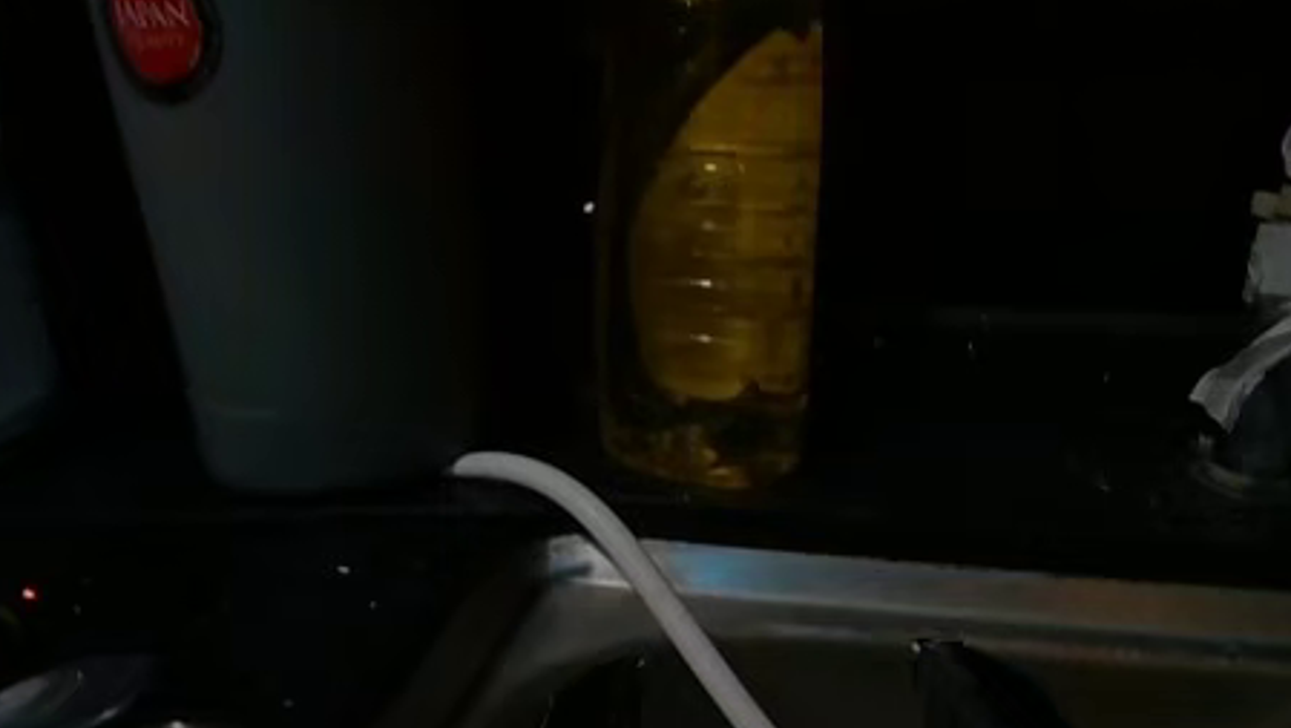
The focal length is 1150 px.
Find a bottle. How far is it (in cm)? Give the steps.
Location: (708, 194)
Endpoints: (607, 155), (817, 166)
Size in the image = √((817 − 607)² + (166 − 155)²) = 210 px
Physical size ≈ 7.7 cm
Depth = focal length × physical size ÷ size in the image = 1150 × 7.7 ÷ 210 = 42.2 cm
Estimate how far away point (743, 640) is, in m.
0.402
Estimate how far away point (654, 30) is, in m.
0.394
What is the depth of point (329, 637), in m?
0.331
